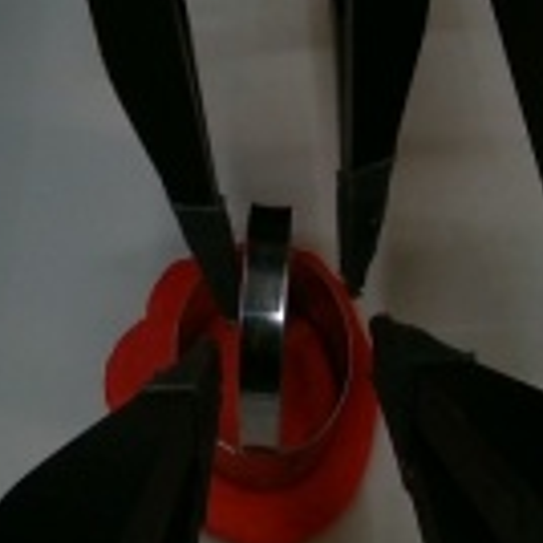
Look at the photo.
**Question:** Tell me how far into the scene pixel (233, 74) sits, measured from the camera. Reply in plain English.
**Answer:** Estimated at 0.290 m.

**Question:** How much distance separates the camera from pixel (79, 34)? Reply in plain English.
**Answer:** Looks like 0.298 m.

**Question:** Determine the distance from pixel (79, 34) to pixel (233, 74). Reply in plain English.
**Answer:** The distance is about 0.075 m.

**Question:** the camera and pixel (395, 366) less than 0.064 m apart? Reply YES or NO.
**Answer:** NO.

